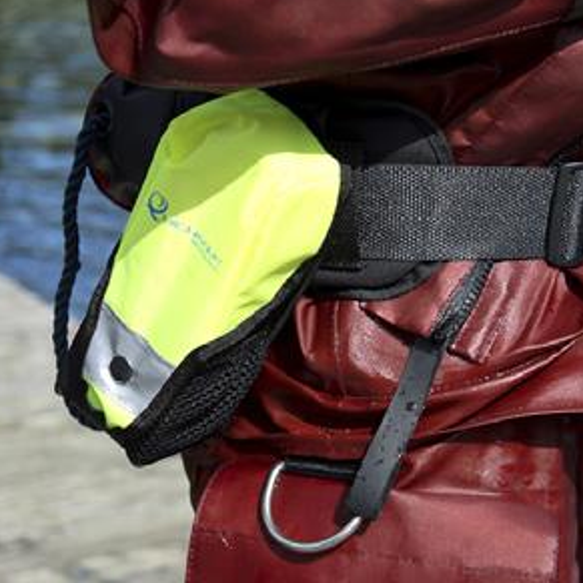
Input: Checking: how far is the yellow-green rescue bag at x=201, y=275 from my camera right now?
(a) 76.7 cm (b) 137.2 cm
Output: b
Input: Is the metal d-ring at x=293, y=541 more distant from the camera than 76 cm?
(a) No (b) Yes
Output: b
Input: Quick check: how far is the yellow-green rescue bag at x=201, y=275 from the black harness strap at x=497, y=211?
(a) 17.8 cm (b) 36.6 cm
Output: a
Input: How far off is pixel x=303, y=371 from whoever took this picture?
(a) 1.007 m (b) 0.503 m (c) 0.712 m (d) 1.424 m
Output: d
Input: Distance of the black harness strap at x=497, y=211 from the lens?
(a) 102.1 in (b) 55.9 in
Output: b
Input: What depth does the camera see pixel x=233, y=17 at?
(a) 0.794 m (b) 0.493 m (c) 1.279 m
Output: c
